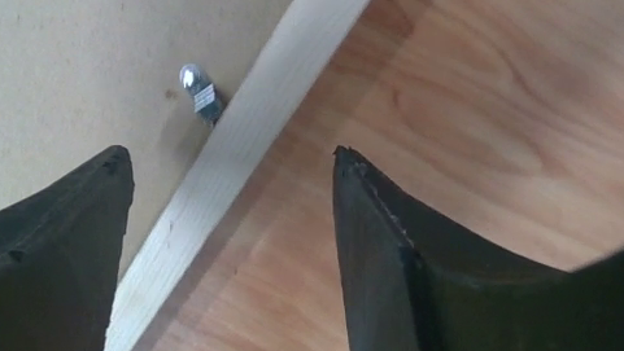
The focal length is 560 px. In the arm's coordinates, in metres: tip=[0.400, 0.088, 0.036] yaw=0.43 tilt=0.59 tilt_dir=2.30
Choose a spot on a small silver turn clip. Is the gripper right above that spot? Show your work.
Small silver turn clip: pixel (197, 90)
Spot straight below the gripper: (240, 136)
Gap right in the picture ≈ -0.012 m
Gap up in the picture ≈ 0.015 m
Picture right, in the arm's axes = (cos(yaw), sin(yaw)) = (cos(0.43), sin(0.43)) = (0.909, 0.417)
Picture up, in the arm's axes = (-sin(yaw), cos(yaw)) = (-0.417, 0.909)
Move = gap right × picture right + gap up × picture up = -0.012 × (0.909, 0.417) + 0.015 × (-0.417, 0.909) = (-0.017, 0.009) m
Target = tip + move = (0.400, 0.088) + (-0.017, 0.009) = (0.383, 0.097) m
Distance to move = √((-0.017)² + 0.009²) = 0.019 m
Lined up (within 0.02 m)? 0.019 < 0.02, so yes
